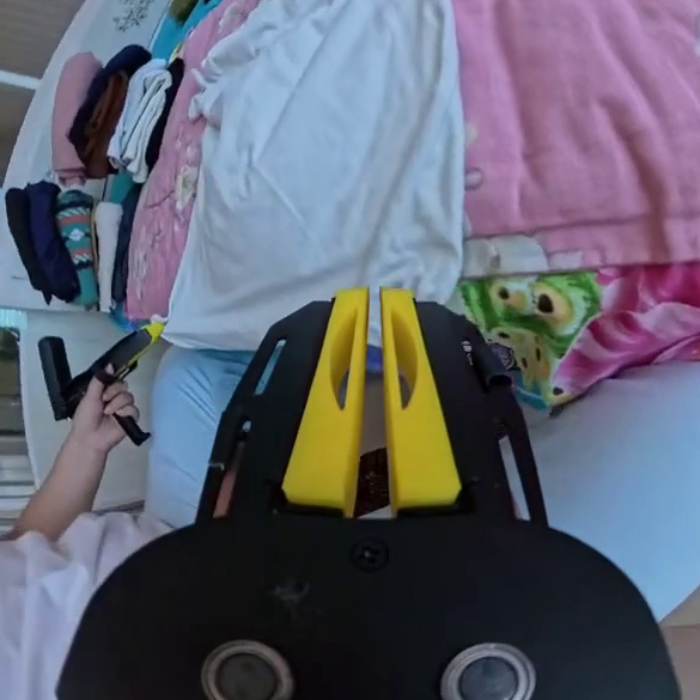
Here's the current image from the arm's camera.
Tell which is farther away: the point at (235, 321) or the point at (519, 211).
The point at (235, 321)
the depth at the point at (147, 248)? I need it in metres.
Approx. 0.636 m
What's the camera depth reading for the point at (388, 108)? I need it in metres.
Approx. 0.236 m
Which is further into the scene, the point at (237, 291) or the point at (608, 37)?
The point at (237, 291)
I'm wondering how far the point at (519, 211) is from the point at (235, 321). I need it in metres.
Approx. 0.324 m
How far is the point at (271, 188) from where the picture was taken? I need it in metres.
Approx. 0.345 m
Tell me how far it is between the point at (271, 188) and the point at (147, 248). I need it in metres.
Approx. 0.457 m
